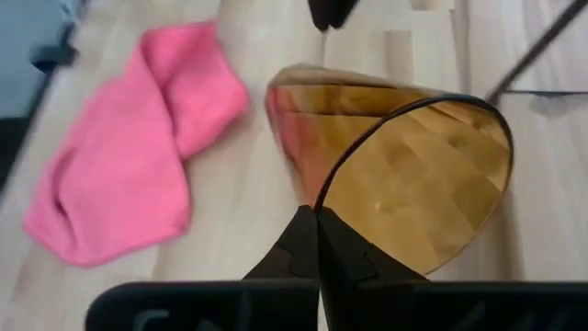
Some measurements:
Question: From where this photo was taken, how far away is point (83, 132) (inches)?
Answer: ~11.9 in.

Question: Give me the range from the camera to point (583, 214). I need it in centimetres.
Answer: ~20.1 cm.

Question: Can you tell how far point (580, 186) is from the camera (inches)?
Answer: ~8.2 in.

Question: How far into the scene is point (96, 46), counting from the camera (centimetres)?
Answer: ~37.7 cm.

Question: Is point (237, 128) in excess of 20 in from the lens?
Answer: No.

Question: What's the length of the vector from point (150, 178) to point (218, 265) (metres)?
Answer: ~0.105 m.

